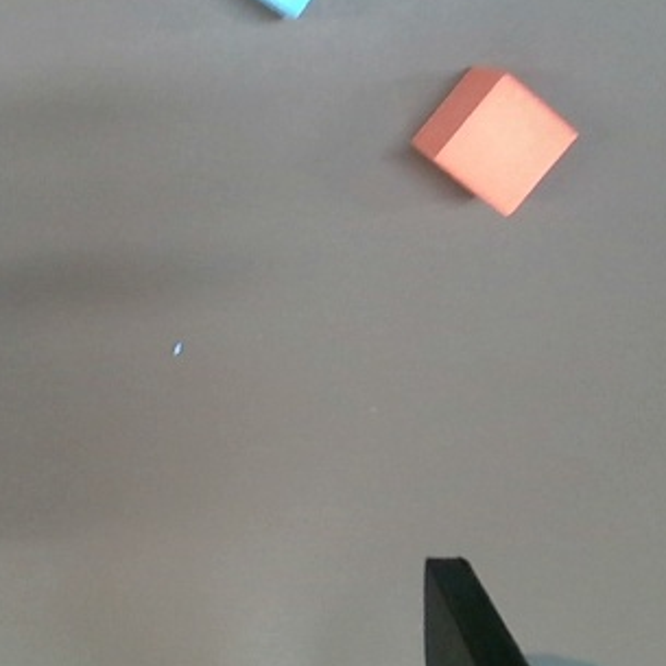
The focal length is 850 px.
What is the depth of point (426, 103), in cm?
54.0
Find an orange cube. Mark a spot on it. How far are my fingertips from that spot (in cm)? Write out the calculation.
Where the fingertips would meet: pixel (176, 575), depth: about 16.4 cm
Orange cube: pixel (492, 134), depth: about 48.9 cm
Ahead = object depth - fingertip depth = 48.9 - 16.4 = 32.5 cm
Right of the fingertips: about 16.1 cm
Down from the fingertips: about -13.7 cm
Total distance = sqrt(ahead^2 + right^2 + down^2) = sqrt(32.5^2 + 16.1^2 + (-13.7)^2) = 38.8 cm
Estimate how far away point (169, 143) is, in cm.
54.0
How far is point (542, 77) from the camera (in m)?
0.538
